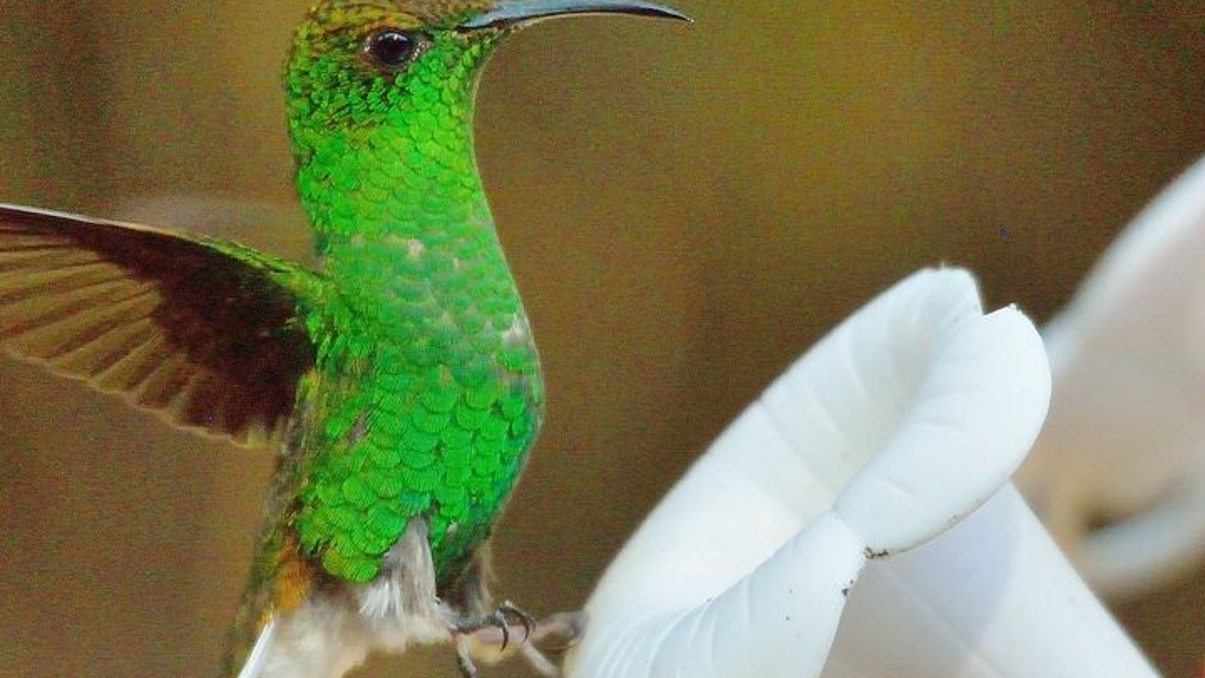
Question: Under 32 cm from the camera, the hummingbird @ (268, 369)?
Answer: Yes.

